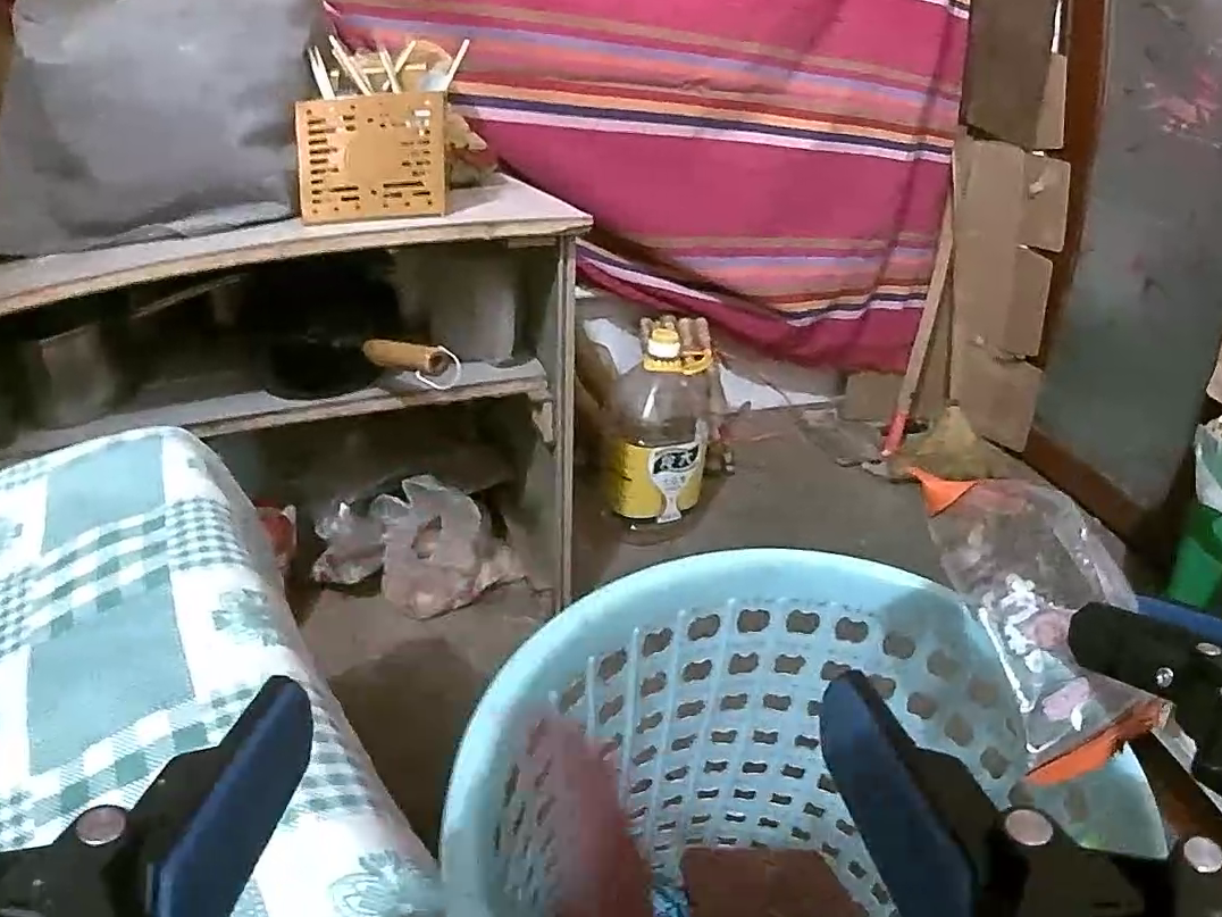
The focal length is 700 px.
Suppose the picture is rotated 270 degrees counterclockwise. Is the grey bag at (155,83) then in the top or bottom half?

top

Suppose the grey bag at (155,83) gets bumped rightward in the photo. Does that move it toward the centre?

yes

